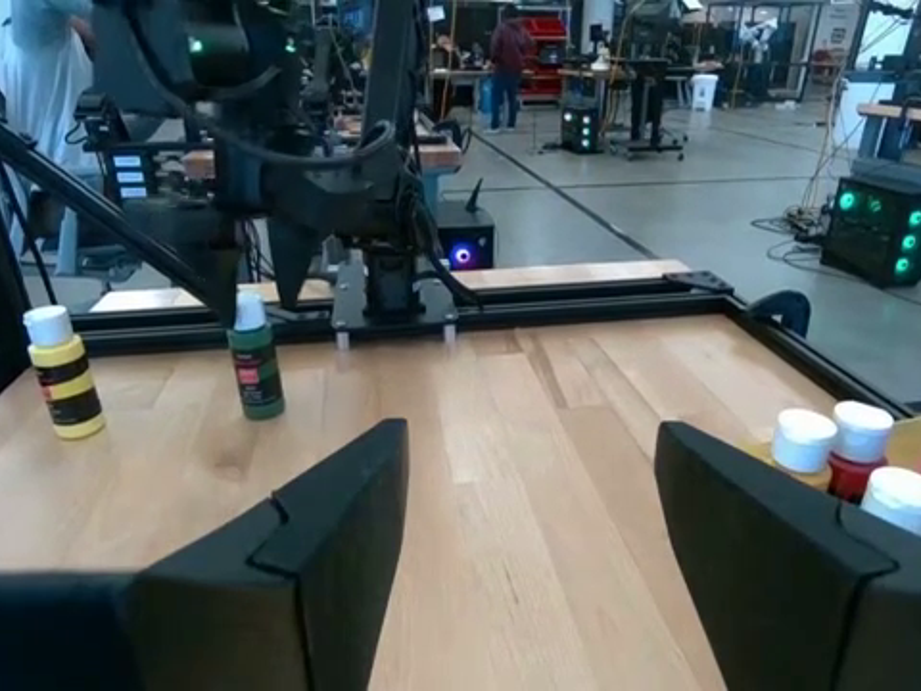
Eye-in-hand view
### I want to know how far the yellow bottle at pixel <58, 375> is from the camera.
45 cm

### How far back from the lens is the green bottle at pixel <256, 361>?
48 cm

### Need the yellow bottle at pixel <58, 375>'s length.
10 cm

